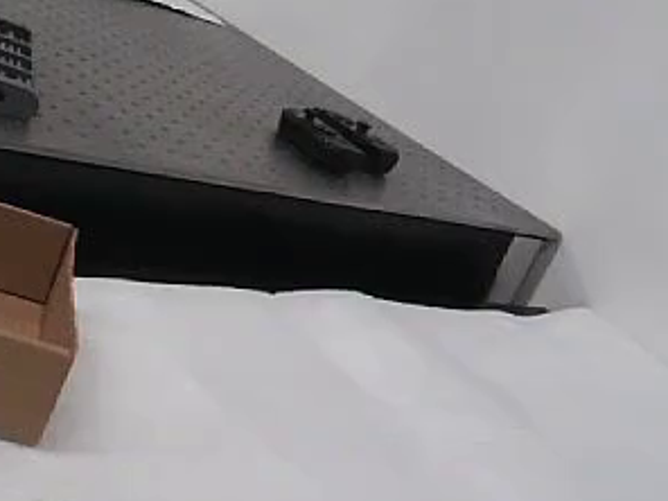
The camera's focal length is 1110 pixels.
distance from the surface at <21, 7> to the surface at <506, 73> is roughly 15.3 in
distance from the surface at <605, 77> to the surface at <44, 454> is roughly 19.3 in
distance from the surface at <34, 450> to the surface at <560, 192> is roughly 17.9 in
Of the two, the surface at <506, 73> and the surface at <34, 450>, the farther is the surface at <506, 73>.
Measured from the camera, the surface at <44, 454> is 16.8 in away.
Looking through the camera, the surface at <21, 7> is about 35.3 in away.
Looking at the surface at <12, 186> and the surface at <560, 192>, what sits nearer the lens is the surface at <12, 186>.
